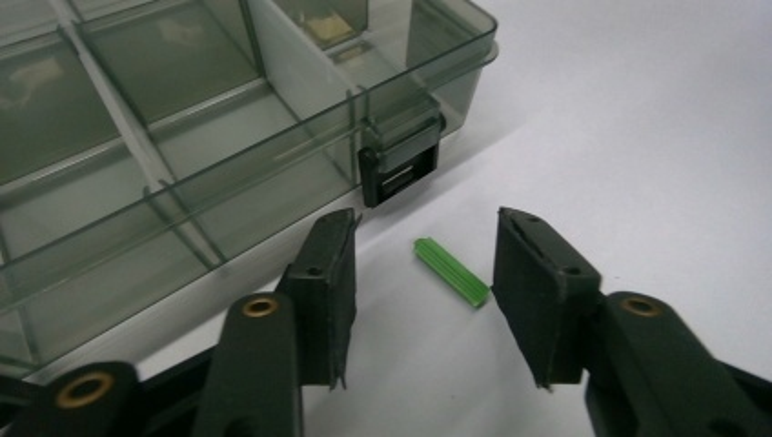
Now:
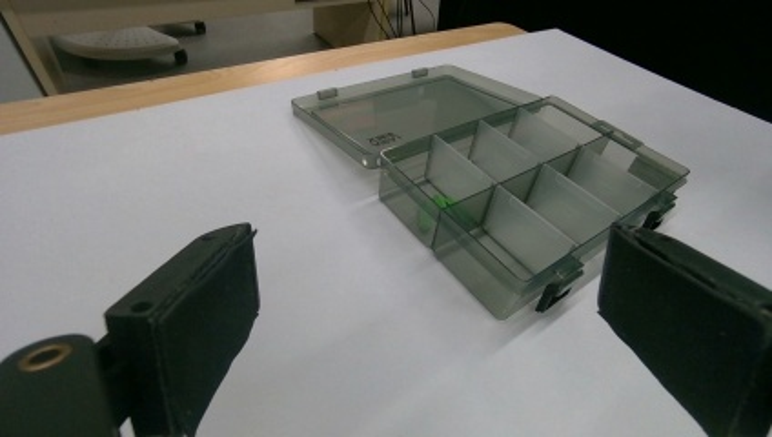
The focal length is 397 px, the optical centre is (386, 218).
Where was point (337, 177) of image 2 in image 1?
out of view
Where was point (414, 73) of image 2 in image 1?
out of view
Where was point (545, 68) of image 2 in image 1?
out of view
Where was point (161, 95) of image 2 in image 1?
out of view
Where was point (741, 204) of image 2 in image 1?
[669, 101]
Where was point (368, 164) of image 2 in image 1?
out of view
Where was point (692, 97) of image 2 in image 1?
out of view
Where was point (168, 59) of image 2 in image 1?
out of view
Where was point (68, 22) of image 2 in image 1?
out of view
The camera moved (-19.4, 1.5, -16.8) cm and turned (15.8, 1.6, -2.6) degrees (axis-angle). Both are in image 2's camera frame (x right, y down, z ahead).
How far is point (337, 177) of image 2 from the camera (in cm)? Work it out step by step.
Match in image 1: out of view, so can't triangulate
Depth: about 30.8 cm
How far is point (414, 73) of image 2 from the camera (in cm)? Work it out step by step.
Match in image 1: out of view, so can't triangulate
Depth: about 42.9 cm
